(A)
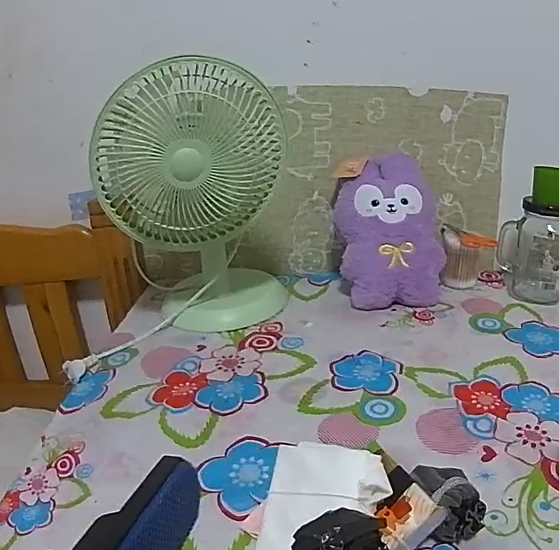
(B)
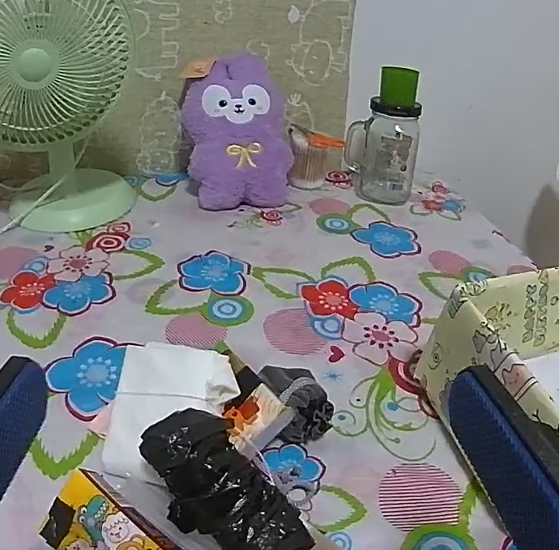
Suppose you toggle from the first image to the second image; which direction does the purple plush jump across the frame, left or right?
left
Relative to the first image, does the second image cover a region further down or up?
down
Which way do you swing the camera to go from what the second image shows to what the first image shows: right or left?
left
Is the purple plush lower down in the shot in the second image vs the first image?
no
